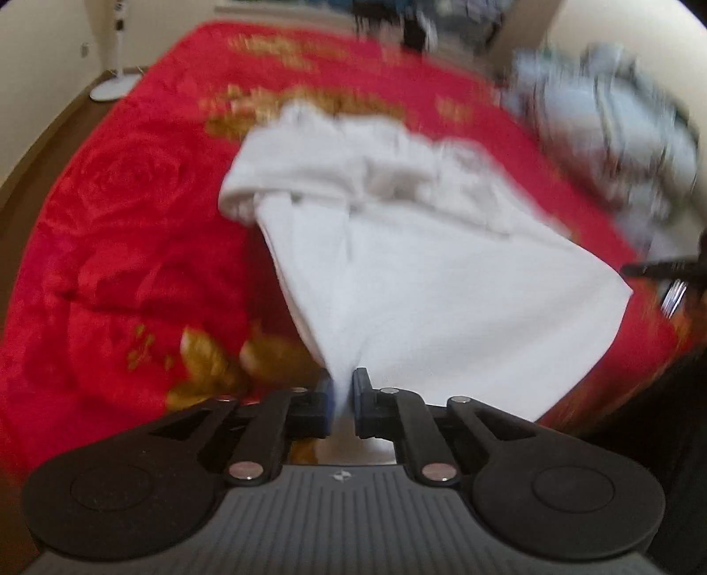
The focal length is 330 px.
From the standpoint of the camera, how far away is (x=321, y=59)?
2.893 feet

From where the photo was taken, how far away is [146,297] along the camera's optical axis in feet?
0.890

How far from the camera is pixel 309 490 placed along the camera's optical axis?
0.056m

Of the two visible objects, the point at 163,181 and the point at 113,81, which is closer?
the point at 163,181

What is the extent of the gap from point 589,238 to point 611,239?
0.201m

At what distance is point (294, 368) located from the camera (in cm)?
28.3

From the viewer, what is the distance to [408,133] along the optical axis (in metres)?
0.660

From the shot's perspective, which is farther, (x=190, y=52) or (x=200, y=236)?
(x=190, y=52)

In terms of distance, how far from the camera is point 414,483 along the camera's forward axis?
0.057 metres

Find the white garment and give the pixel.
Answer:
(420, 283)

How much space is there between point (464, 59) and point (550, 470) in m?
2.627

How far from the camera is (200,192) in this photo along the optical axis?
37.0 cm

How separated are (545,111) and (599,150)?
0.305 m

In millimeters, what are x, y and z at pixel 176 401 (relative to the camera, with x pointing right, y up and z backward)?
(-137, -85, -234)

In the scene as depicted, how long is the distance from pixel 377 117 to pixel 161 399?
2.256 ft

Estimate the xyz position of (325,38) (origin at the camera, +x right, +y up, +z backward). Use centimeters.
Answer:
(-8.8, 115.4, -114.4)

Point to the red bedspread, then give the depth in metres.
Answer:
(133, 230), 0.308 metres

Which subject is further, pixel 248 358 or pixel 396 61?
pixel 396 61

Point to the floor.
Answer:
(68,144)

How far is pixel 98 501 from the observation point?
0.040 m
